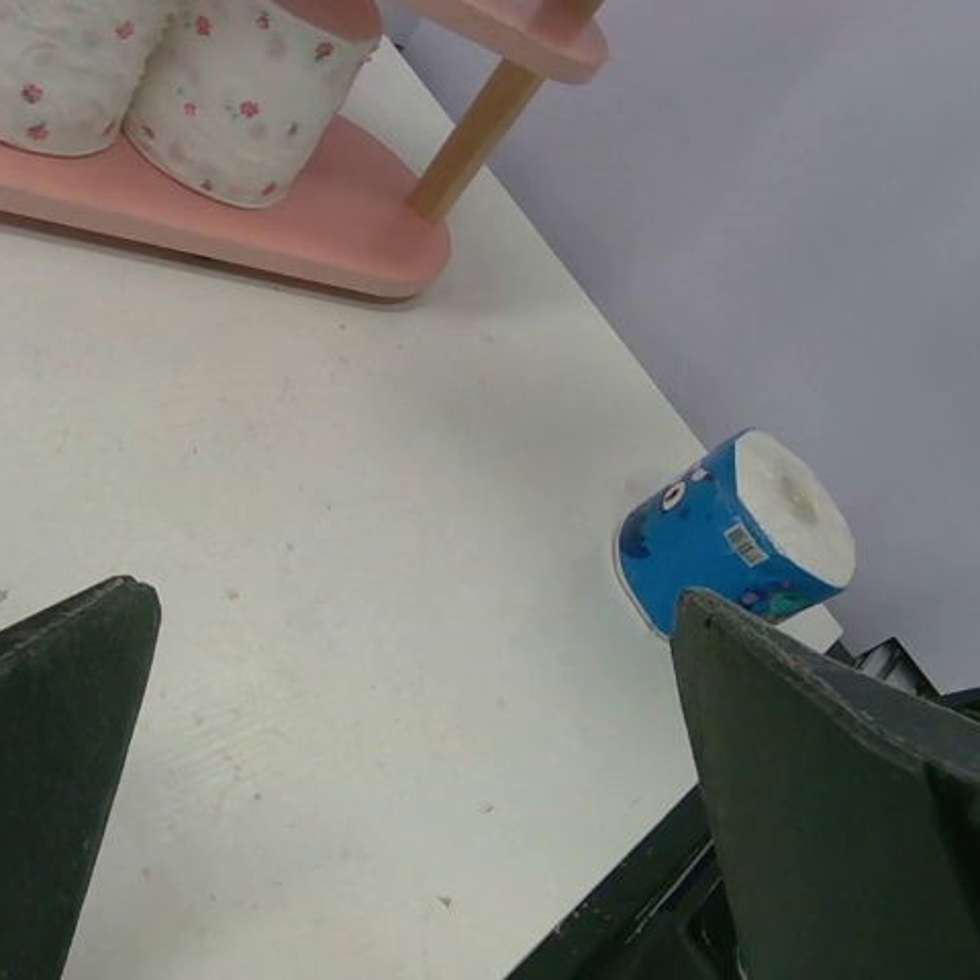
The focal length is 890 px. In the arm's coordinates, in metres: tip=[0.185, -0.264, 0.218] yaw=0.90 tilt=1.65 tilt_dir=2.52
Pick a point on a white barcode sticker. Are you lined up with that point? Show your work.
White barcode sticker: at (742, 542)
Spot straight below the gripper: (43, 941)
Gap right in the image ≈ 0.283 m
Gap up in the image ≈ 0.240 m
Image right, in the arm's axes = (cos(yaw), sin(yaw)) = (cos(0.90), sin(0.90)) = (0.622, 0.783)
Image up, in the arm's axes = (-sin(yaw), cos(yaw)) = (-0.783, 0.622)
Move = gap right × image right + gap up × image up = 0.283 × (0.622, 0.783) + 0.240 × (-0.783, 0.622) = (-0.012, 0.371) m
Goal = tip + move = (0.185, -0.264) + (-0.012, 0.371) = (0.173, 0.107) m
Length of the move = √((-0.012)² + 0.371²) = 0.371 m
Lined up (within 0.02 m)? 0.371 ≥ 0.02, so no
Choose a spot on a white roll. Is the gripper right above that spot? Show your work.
White roll: at (27, 66)
Spot straight below the gripper: (43, 941)
Gap right in the image ≈ -0.138 m
Gap up in the image ≈ 0.323 m
Image right, in the arm's axes = (cos(yaw), sin(yaw)) = (cos(0.90), sin(0.90)) = (0.622, 0.783)
Image up, in the arm's axes = (-sin(yaw), cos(yaw)) = (-0.783, 0.622)
Move = gap right × image right + gap up × image up = -0.138 × (0.622, 0.783) + 0.323 × (-0.783, 0.622) = (-0.339, 0.093) m
Goal = tip + move = (0.185, -0.264) + (-0.339, 0.093) = (-0.154, -0.171) m
Length of the move = √((-0.339)² + 0.093²) = 0.352 m
Lined up (within 0.02 m)? 0.352 ≥ 0.02, so no
